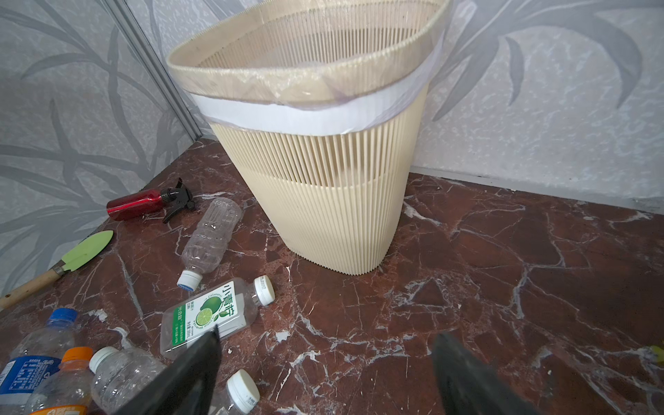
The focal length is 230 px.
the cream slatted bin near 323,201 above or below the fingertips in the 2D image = Above.
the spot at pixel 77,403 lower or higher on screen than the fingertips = Lower.
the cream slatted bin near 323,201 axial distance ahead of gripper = 15.7 centimeters.
